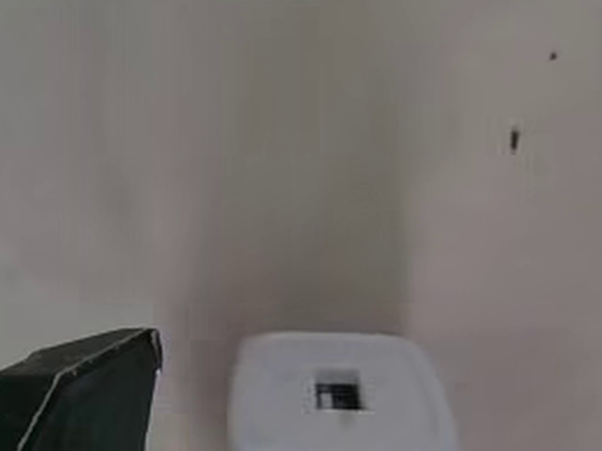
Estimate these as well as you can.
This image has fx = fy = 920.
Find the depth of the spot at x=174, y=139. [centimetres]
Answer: 11.8 centimetres
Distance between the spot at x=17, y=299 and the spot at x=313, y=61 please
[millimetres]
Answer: 49 millimetres
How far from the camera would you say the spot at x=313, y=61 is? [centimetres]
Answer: 11.7 centimetres
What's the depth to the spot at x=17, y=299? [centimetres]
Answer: 12.2 centimetres
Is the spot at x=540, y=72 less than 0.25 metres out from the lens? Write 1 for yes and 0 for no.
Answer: 1
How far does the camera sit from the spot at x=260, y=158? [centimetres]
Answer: 11.9 centimetres
